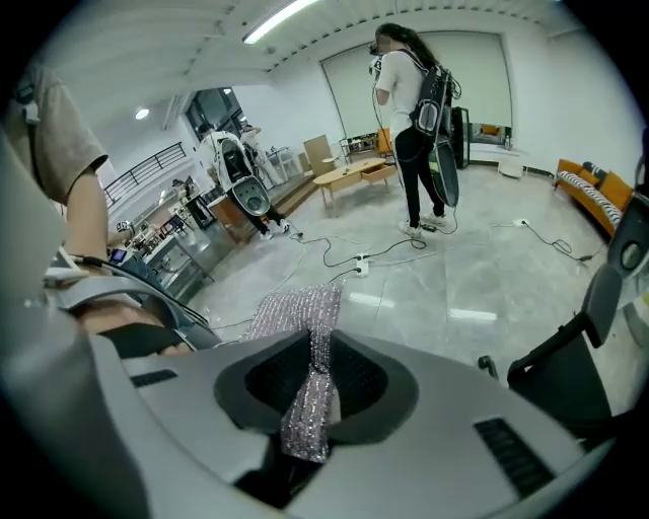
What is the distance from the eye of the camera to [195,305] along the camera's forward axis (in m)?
1.563

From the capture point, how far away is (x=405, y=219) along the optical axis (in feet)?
4.721

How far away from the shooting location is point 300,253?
159.0 centimetres

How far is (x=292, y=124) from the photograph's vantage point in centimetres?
295.7

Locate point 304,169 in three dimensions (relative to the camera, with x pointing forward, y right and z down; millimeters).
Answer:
(3735, -485, -2308)

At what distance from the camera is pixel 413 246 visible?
3.812 feet

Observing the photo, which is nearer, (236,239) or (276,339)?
(276,339)

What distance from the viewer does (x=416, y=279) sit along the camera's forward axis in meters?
0.958

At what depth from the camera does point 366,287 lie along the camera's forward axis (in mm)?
1054

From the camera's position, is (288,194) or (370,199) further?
(288,194)

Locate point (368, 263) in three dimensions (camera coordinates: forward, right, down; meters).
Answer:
(1.207, 0.370, 0.055)

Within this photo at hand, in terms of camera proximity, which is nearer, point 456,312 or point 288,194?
point 456,312

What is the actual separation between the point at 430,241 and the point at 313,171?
3430 mm

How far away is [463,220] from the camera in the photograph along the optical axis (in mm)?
1147

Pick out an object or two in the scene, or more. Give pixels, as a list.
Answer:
- silver glittering scrubbing cloth [303, 310]

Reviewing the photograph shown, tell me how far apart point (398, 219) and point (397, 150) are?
0.746 metres

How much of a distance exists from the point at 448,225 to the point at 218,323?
7.846ft

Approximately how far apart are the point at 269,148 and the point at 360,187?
2.964 metres
